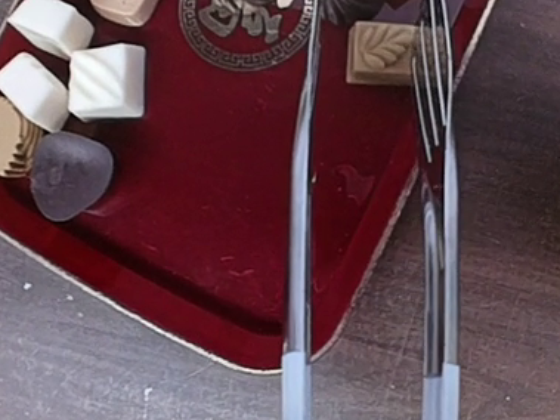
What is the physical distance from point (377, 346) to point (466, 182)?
0.228 ft

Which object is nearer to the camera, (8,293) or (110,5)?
(110,5)

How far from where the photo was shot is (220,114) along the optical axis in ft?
0.598

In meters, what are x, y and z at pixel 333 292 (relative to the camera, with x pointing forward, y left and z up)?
(0.174, -0.018, -0.029)

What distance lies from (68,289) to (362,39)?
0.487ft

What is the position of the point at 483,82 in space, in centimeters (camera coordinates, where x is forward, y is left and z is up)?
(17.3, -7.6, 4.8)

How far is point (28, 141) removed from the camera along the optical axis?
175 millimetres

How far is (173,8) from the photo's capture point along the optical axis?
183 mm

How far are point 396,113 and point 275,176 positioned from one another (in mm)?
50

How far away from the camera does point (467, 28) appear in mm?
160

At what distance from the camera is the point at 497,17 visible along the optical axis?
172 millimetres

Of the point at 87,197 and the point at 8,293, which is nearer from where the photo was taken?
the point at 87,197

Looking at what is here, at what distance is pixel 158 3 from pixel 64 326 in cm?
13.4

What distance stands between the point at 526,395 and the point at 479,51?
139mm

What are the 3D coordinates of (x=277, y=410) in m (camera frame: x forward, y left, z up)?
(0.184, 0.003, -0.077)

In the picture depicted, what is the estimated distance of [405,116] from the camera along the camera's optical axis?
17.6cm

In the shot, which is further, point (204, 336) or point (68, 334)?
point (68, 334)

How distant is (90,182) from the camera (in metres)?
0.168

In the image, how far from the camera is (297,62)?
179 mm

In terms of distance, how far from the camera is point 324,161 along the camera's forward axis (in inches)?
7.05

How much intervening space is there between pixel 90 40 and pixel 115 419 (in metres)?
0.153
